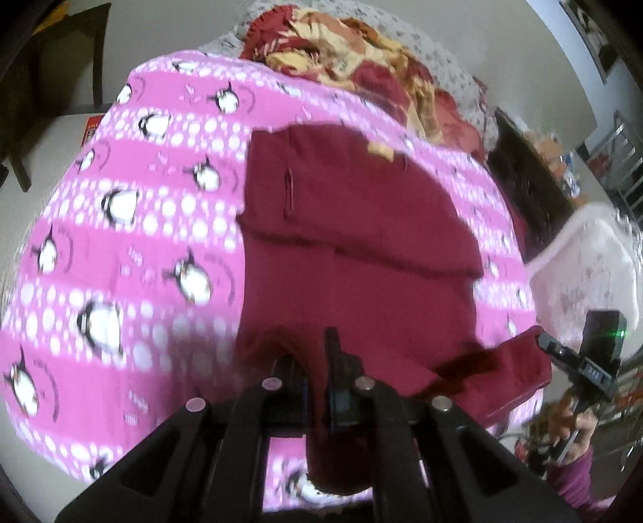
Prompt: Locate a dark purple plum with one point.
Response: not in view

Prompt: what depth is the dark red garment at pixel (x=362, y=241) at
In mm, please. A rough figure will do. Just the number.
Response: 292

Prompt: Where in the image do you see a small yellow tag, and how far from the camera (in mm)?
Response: (x=381, y=151), 361mm

